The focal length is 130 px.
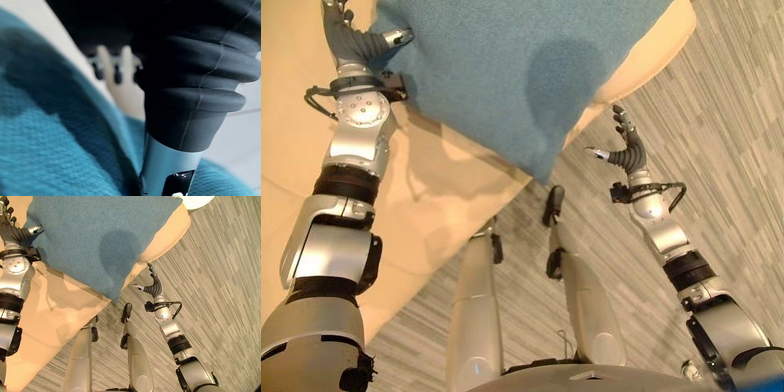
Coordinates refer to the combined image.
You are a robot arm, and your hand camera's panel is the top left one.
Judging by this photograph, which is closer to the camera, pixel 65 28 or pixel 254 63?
pixel 254 63

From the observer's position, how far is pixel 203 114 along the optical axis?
61mm

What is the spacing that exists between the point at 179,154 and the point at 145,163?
2.4 centimetres

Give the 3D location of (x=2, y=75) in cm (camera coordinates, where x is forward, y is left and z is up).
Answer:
(8.9, 9.2, 2.1)

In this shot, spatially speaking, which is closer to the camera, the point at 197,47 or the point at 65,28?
the point at 197,47

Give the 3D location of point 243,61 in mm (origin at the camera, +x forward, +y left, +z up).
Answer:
(58, -51, 20)

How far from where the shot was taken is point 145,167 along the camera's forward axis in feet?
0.266

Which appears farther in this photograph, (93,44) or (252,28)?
(93,44)

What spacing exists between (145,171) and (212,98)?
5.9 centimetres

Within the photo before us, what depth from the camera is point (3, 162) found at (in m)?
0.058

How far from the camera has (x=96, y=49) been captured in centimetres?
10.7

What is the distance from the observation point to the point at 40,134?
0.075 m

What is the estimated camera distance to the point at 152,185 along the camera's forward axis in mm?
79

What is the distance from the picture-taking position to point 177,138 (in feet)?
0.219

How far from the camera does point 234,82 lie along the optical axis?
6.2cm

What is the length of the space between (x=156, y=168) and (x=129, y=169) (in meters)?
0.028

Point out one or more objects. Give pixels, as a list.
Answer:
- cushion (49,139)
